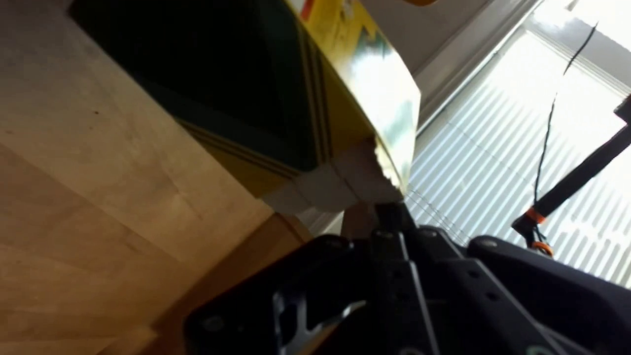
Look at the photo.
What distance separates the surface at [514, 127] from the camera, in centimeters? approx. 89.3 centimeters
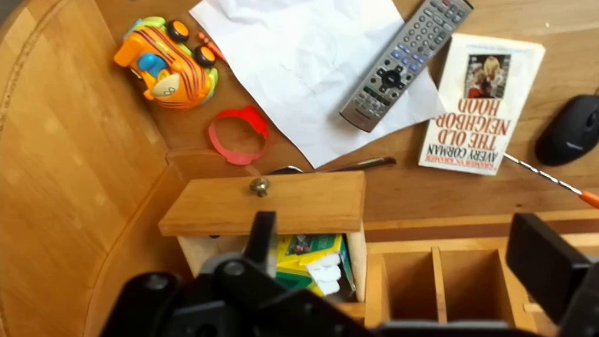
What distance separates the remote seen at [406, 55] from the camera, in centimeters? approx. 51.1 centimeters
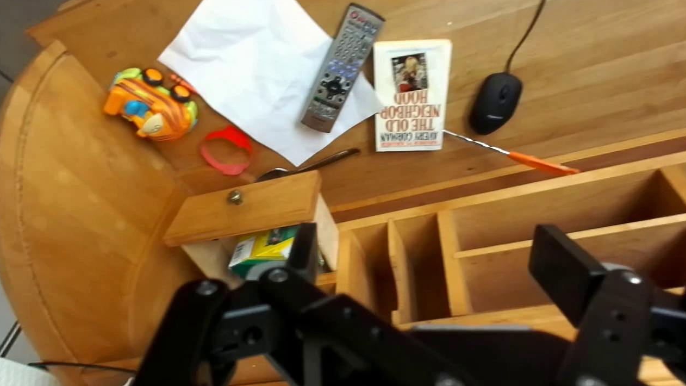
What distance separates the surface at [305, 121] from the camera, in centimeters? approx. 61.9 centimeters
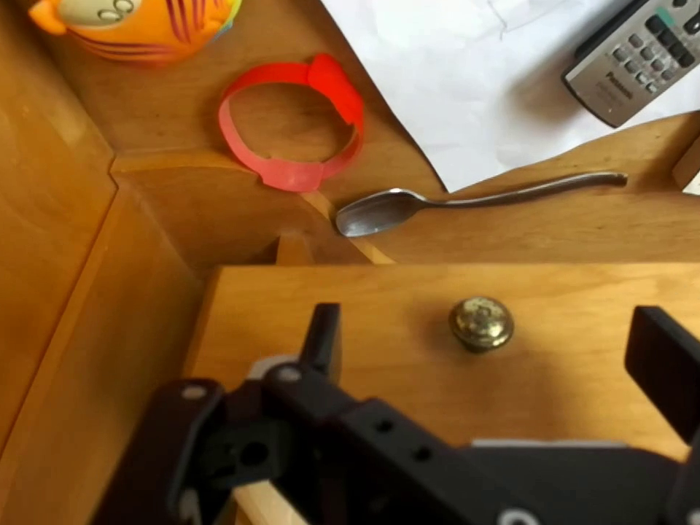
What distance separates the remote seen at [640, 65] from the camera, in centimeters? approx. 26.8 centimeters
